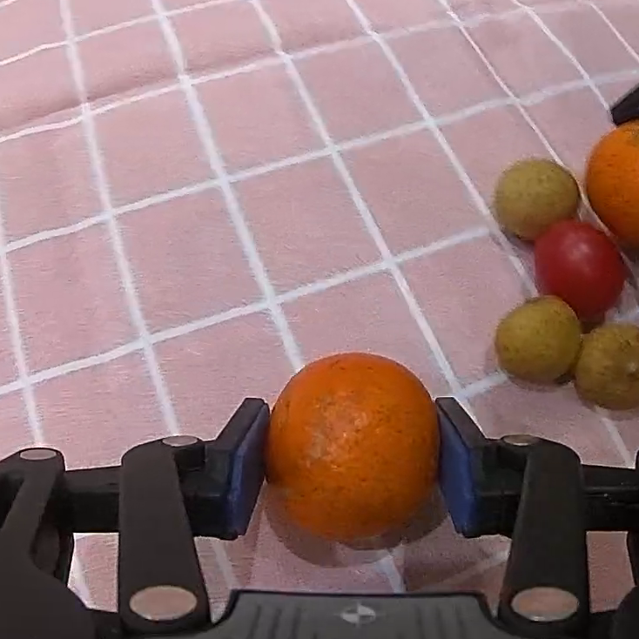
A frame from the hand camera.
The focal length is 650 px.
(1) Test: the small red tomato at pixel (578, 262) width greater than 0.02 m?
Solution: Yes.
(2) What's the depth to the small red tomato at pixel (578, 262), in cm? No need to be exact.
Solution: 18
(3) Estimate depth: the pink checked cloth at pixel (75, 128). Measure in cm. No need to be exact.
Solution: 22
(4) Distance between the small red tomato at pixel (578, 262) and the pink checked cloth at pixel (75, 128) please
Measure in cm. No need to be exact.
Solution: 18
